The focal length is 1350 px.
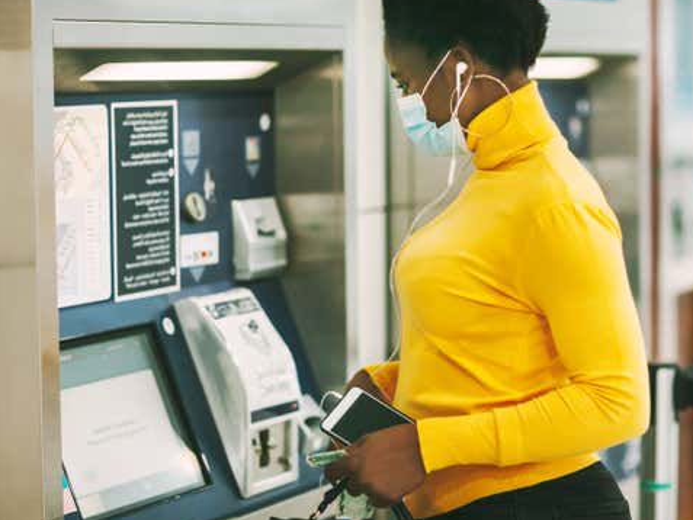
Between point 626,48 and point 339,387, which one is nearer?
point 339,387

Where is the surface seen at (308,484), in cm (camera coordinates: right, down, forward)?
(-7, 44, 263)

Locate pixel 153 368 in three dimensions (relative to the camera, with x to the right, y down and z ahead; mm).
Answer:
(-351, 196, 2474)

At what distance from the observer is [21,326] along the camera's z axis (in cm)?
203

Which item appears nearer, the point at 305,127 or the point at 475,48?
the point at 475,48

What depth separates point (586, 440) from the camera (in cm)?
182

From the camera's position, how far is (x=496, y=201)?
6.06 feet

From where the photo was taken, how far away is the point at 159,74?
238 centimetres

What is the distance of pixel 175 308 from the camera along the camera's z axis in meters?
2.50

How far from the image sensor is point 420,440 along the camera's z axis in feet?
6.01

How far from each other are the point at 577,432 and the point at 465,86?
504mm

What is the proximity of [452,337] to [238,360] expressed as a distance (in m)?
0.69

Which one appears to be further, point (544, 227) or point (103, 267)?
point (103, 267)

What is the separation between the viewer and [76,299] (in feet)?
7.55

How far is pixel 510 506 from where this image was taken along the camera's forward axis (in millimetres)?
1896

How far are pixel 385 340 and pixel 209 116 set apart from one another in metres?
0.87

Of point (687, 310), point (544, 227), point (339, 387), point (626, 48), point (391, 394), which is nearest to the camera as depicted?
point (544, 227)

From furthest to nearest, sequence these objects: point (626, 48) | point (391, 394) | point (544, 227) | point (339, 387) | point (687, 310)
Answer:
point (687, 310), point (626, 48), point (339, 387), point (391, 394), point (544, 227)

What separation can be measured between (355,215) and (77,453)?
2.40 feet

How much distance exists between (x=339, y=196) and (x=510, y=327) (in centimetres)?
87

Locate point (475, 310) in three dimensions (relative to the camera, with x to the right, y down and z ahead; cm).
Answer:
(18, 7, 186)

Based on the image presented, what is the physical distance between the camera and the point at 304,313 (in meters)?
2.72

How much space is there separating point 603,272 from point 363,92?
1.42m
